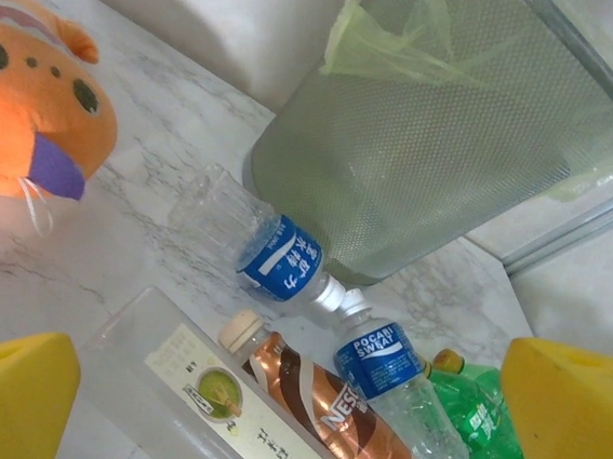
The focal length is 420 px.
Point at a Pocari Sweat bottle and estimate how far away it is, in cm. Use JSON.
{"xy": [376, 358], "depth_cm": 34.5}
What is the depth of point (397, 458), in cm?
27.4
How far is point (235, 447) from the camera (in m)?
0.219
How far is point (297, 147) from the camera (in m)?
0.375
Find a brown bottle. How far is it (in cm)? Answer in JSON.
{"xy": [323, 403], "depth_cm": 28.0}
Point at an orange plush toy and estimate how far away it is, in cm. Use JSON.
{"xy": [25, 117], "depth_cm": 21.8}
